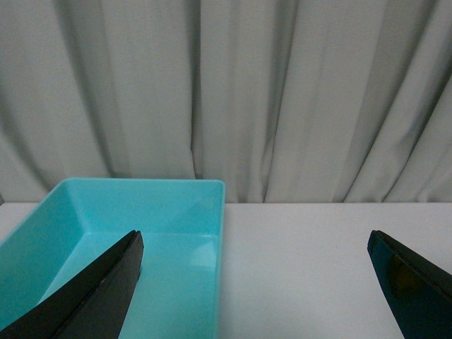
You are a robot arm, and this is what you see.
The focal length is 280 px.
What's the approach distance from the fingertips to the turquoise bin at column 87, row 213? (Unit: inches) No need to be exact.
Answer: 11
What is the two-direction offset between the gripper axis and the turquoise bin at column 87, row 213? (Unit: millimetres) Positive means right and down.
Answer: [-227, 207]
